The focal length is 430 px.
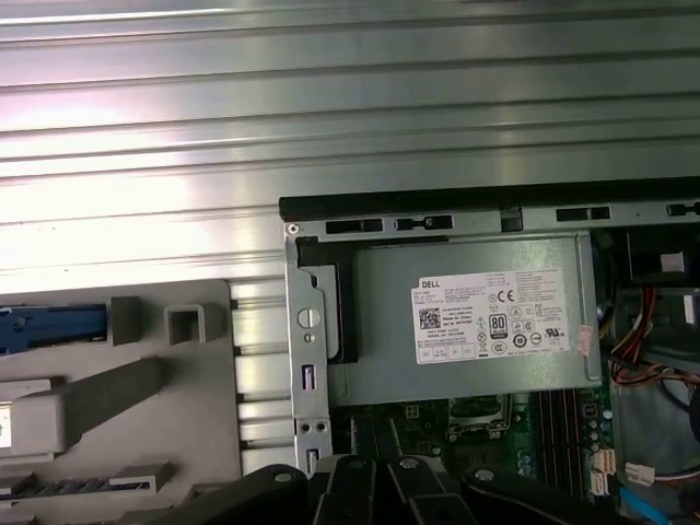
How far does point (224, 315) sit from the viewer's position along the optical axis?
0.37 meters

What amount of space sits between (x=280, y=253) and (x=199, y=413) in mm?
151

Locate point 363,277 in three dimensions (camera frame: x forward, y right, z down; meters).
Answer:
(0.214, 0.007, 0.004)

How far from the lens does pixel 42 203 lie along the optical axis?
0.37 m

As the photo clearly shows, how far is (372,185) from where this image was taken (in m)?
0.38

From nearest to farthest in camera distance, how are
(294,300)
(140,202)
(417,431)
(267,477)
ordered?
(267,477) → (294,300) → (417,431) → (140,202)

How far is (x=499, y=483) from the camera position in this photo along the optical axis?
0.10 metres

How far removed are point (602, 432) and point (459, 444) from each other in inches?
4.68

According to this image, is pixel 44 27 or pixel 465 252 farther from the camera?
pixel 44 27

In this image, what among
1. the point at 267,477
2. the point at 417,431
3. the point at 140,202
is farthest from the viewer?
the point at 140,202

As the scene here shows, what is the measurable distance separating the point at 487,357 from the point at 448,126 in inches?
9.45

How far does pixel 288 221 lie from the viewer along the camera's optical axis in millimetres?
205

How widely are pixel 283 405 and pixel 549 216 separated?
10.33 inches

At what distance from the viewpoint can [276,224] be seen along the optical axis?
37.5 centimetres

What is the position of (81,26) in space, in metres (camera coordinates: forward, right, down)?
(0.378, -0.237, -0.214)

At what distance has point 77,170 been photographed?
37.2 centimetres

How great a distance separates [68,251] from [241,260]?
149 mm

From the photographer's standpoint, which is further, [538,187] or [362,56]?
[362,56]

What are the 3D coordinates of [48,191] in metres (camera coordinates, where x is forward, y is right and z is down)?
(0.371, -0.261, -0.066)

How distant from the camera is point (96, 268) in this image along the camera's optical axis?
0.37m

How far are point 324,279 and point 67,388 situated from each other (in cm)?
16.2

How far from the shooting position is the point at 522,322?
0.709 feet

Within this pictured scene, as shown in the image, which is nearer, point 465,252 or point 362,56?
point 465,252
